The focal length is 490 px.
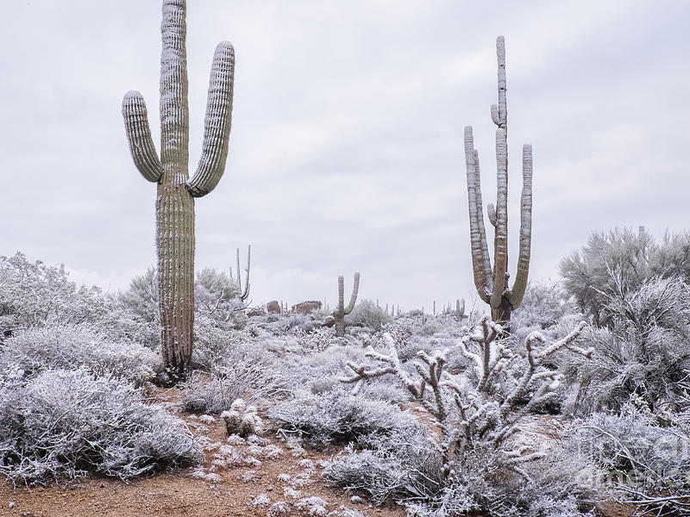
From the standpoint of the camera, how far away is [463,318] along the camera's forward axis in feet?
68.3

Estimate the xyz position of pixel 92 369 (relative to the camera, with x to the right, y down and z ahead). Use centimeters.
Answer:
(-274, 120, 528)

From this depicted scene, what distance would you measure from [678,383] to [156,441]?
16.1 feet

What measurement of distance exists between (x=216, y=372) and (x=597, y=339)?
15.3 ft

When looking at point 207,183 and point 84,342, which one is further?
point 207,183

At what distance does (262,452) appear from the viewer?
14.4 ft

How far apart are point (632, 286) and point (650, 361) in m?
5.02

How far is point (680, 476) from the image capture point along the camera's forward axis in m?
3.58

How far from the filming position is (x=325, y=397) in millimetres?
5133

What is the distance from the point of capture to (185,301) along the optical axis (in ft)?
23.1

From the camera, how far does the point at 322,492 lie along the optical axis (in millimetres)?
3764

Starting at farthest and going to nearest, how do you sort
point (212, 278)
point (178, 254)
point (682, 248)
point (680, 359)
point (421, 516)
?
point (212, 278) > point (682, 248) > point (178, 254) > point (680, 359) > point (421, 516)

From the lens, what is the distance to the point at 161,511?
3.25 metres

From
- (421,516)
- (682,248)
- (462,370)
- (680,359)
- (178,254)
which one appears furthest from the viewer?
(682,248)

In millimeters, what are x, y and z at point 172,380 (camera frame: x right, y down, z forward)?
(-2389, 1695, 6753)

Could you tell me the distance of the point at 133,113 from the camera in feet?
23.4

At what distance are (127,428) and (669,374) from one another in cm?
545

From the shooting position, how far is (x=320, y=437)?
4707 millimetres

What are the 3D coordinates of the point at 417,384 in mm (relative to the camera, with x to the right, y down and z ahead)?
(521, 906, 3485)

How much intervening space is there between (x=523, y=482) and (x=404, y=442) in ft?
3.22

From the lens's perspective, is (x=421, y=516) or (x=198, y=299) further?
(x=198, y=299)

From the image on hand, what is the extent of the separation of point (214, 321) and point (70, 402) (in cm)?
550
